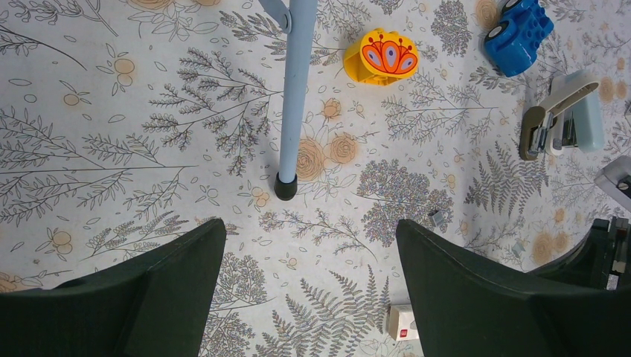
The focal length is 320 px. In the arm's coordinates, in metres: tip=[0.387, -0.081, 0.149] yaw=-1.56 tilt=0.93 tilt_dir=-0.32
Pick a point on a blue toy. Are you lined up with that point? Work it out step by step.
Blue toy: pixel (513, 40)
Spot straight below the gripper: (250, 201)
Gap right in the picture ~ 0.277 m
Gap up in the picture ~ 0.172 m
Picture right, in the arm's axes = (cos(yaw), sin(yaw)) = (cos(-1.56), sin(-1.56)) = (0.011, -1.000)
Picture up, in the arm's axes = (-sin(yaw), cos(yaw)) = (1.000, 0.011)
Move = gap right * picture right + gap up * picture up = 0.277 * (0.011, -1.000) + 0.172 * (1.000, 0.011) = (0.175, -0.275) m
New position = tip + move = (0.387, -0.081) + (0.175, -0.275) = (0.562, -0.356) m
Length of the move = sqrt(0.175**2 + (-0.275)**2) = 0.326 m
Lined up (within 0.02 m)? 0.326 >= 0.02, so no
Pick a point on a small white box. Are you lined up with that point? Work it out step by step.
Small white box: pixel (402, 323)
Spot straight below the gripper: (250, 201)
Gap right in the picture ~ 0.152 m
Gap up in the picture ~ -0.127 m
Picture right, in the arm's axes = (cos(yaw), sin(yaw)) = (cos(-1.56), sin(-1.56)) = (0.011, -1.000)
Picture up, in the arm's axes = (-sin(yaw), cos(yaw)) = (1.000, 0.011)
Move = gap right * picture right + gap up * picture up = 0.152 * (0.011, -1.000) + (-0.127) * (1.000, 0.011) = (-0.125, -0.153) m
New position = tip + move = (0.387, -0.081) + (-0.125, -0.153) = (0.262, -0.234) m
Length of the move = sqrt((-0.125)**2 + (-0.153)**2) = 0.198 m
Lined up (within 0.02 m)? 0.198 >= 0.02, so no
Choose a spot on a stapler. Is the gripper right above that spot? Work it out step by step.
Stapler: pixel (562, 124)
Spot straight below the gripper: (250, 201)
Gap right in the picture ~ 0.388 m
Gap up in the picture ~ 0.091 m
Picture right, in the arm's axes = (cos(yaw), sin(yaw)) = (cos(-1.56), sin(-1.56)) = (0.011, -1.000)
Picture up, in the arm's axes = (-sin(yaw), cos(yaw)) = (1.000, 0.011)
Move = gap right * picture right + gap up * picture up = 0.388 * (0.011, -1.000) + 0.091 * (1.000, 0.011) = (0.095, -0.387) m
New position = tip + move = (0.387, -0.081) + (0.095, -0.387) = (0.482, -0.468) m
Length of the move = sqrt(0.095**2 + (-0.387)**2) = 0.398 m
Lined up (within 0.02 m)? 0.398 >= 0.02, so no
